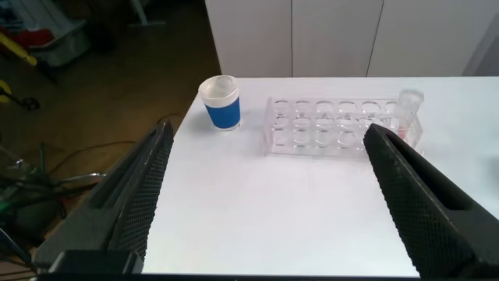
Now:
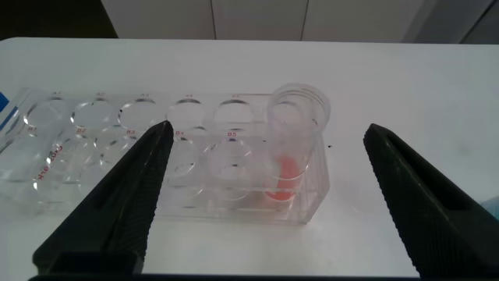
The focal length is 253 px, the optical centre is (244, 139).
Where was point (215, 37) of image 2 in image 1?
[292, 74]
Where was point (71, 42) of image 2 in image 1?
[248, 79]
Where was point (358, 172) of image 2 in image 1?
[433, 141]
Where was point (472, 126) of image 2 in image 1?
out of view
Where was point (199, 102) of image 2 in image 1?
[351, 102]
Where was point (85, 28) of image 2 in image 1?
[180, 73]
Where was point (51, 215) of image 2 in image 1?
[274, 156]
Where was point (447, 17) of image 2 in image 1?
out of view
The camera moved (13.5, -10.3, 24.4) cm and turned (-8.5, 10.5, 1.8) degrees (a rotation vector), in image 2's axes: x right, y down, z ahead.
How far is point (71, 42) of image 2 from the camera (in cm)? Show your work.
Match in image 1: (248, 79)
Lens distortion: small
With the camera's turn undone = (248, 79) rotated by (8.5, -10.5, -1.8) degrees = (198, 37)
Parallax in x = 198 - 71 = 127 px
Pixels from centre = 198 - 244 = -46 px
Depth = (focal length · move right - pixels from centre · move ahead) / parallax = (253 · 13.5 - (-46) · 24.4) / 127 = (3415.5 - (-1122.4)) / 127 = 4537.9 / 127 = 35.7 cm
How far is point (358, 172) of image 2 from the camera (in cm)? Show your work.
Match in image 1: (433, 141)
Lens distortion: small
With the camera's turn undone = (433, 141) rotated by (8.5, -10.5, -1.8) degrees = (370, 100)
Parallax in y = 100 - 172 = -72 px
Pixels from centre = 100 - 139 = -39 px
Depth = (focal length · move down - pixels from centre · move ahead) / parallax = (253 · (-10.3) - (-39) · 24.4) / (-72) = (-2605.9 - (-951.6)) / (-72) = -1654.3 / (-72) = 23.0 cm
